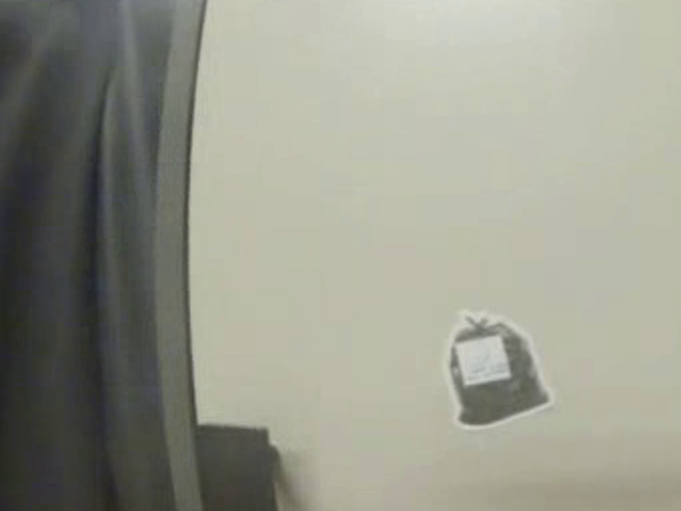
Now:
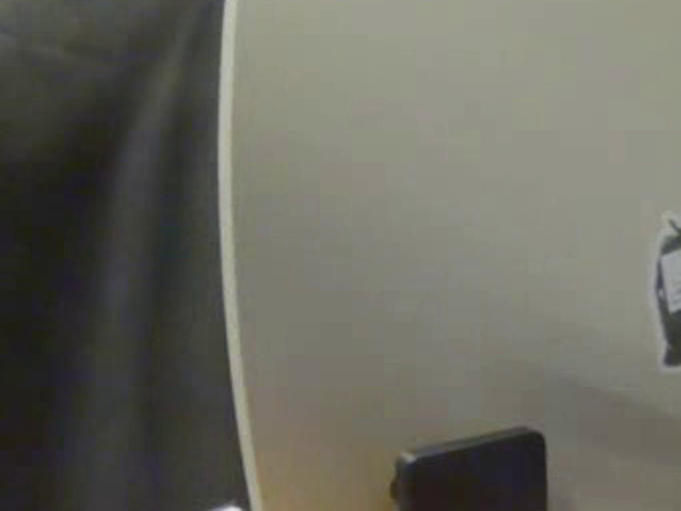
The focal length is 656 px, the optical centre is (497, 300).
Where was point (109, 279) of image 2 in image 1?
out of view
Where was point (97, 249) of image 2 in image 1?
out of view
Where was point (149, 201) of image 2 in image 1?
out of view
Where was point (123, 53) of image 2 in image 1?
out of view
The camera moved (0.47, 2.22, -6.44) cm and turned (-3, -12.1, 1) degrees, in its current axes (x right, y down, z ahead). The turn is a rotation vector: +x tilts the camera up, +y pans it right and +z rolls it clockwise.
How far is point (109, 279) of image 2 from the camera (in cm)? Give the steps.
Same point in image 1: out of view, so can't triangulate
Depth ≈ 81.0 cm
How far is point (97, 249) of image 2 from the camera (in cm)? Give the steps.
Same point in image 1: out of view, so can't triangulate
Depth ≈ 79.2 cm
